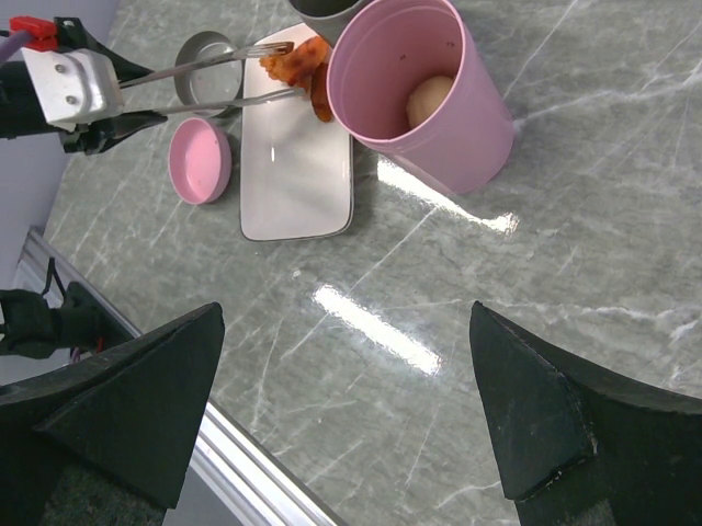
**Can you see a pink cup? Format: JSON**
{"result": true}

